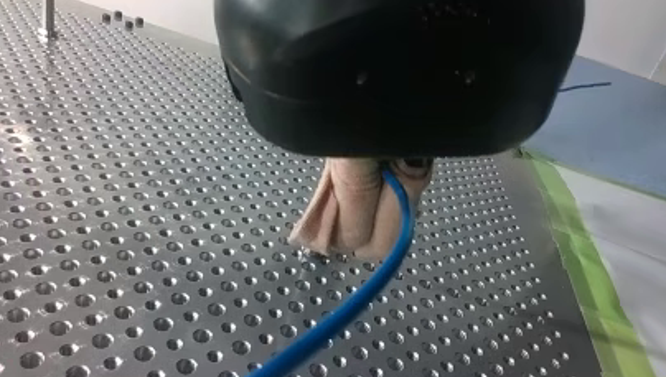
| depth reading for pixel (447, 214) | 44 centimeters. |
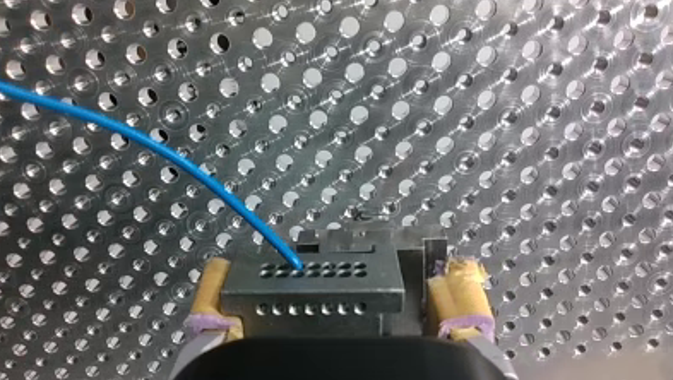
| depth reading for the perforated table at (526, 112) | 25 centimeters. |
